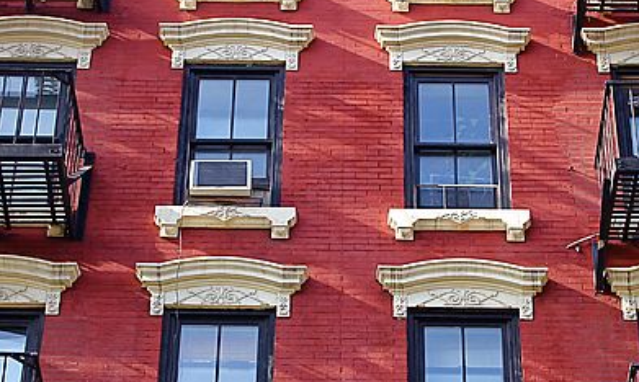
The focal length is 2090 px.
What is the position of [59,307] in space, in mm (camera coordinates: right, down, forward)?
(-2352, 1058, 18938)

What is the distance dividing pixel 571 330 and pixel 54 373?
4.64m

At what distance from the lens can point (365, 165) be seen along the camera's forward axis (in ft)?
66.3

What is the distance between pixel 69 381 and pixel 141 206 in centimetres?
217

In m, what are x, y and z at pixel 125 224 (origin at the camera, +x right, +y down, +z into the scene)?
(-1.83, 0.32, 19.67)

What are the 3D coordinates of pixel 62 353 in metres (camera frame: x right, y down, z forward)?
(-2.28, 1.45, 18.60)

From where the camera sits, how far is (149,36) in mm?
21472

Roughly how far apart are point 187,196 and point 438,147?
2.52m

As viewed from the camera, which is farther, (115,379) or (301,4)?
(301,4)

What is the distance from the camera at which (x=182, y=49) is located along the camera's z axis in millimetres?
21290

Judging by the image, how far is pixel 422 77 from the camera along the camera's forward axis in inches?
833

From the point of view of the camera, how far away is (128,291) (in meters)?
19.1

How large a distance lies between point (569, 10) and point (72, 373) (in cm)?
679

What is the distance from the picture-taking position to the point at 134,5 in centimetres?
2180

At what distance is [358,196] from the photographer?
19.9 m

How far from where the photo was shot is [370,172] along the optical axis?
20.1 m

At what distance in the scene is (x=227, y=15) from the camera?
2169 centimetres

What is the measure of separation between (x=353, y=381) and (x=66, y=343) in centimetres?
260

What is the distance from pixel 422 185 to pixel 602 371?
9.21ft
